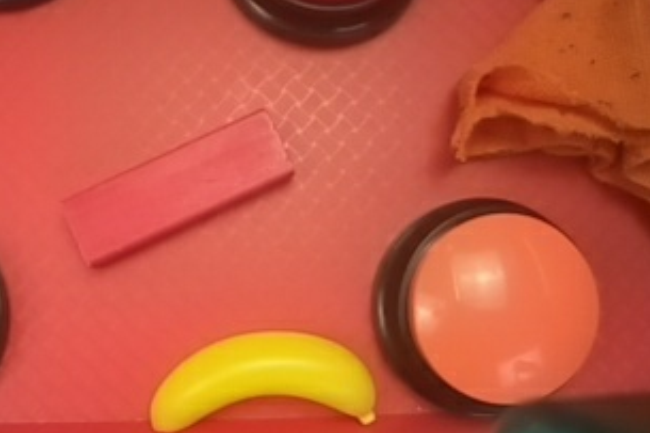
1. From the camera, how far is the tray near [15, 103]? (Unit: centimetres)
29.3 centimetres
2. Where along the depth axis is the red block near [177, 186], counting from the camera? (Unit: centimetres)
28.1 centimetres
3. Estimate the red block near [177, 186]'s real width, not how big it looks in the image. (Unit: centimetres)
2.9 centimetres
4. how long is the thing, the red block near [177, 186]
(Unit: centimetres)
9.0 centimetres
